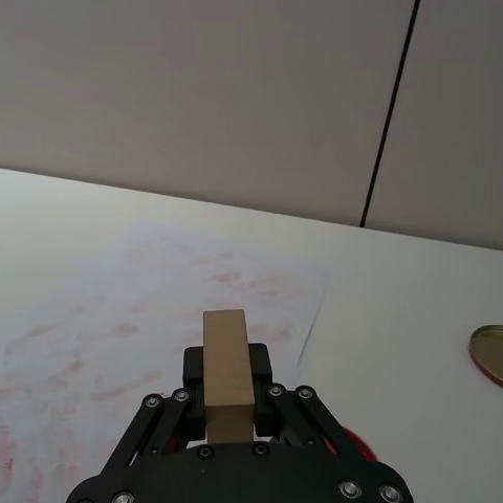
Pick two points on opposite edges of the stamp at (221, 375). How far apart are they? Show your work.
Real size ≈ 1.8 cm
Edge pixels: (204, 377), (251, 374)
Apparent size = √((251 − 204)² + (377 − 374)²) = 47 px
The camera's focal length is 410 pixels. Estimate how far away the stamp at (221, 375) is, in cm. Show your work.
Distance = focal length × real size / apparent size = 410 × 1.8 / 47 = 15.7 cm
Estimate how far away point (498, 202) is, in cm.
39.9
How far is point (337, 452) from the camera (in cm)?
12.2
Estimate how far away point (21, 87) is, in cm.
46.8
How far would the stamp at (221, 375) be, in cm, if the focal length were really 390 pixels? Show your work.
Distance = focal length × real size / apparent size = 390 × 1.8 / 47 = 14.9 cm
